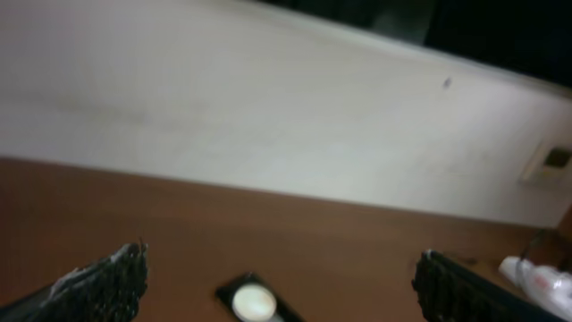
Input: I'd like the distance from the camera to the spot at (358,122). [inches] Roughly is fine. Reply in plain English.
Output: The spot at (358,122) is at a depth of 26 in.
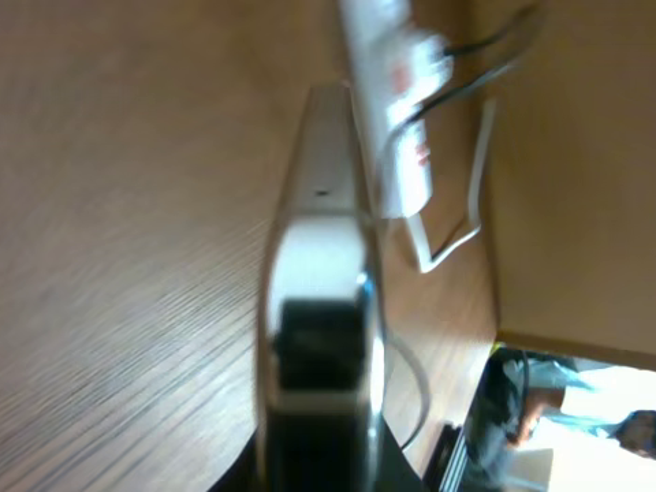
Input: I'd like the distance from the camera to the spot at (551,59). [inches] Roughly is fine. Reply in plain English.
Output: The spot at (551,59) is at a depth of 25 in.
